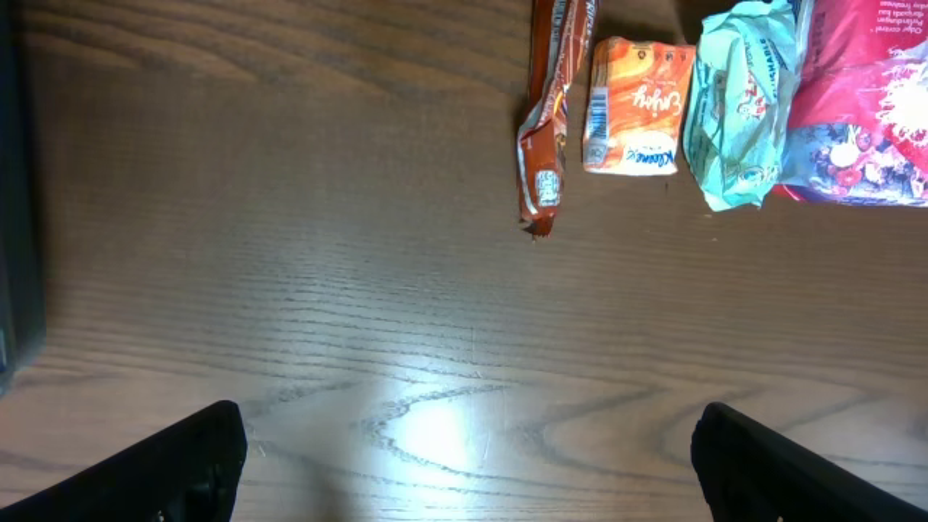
Fingers closer to the long orange-brown snack wrapper or the small orange tissue pack?
A) the long orange-brown snack wrapper B) the small orange tissue pack
A)
